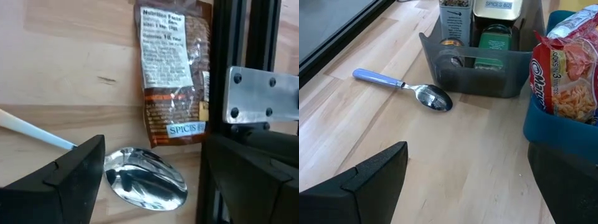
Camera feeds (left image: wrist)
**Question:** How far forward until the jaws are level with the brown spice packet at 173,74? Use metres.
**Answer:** 0.07 m.

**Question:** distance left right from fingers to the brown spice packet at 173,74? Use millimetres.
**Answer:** Right 15 mm.

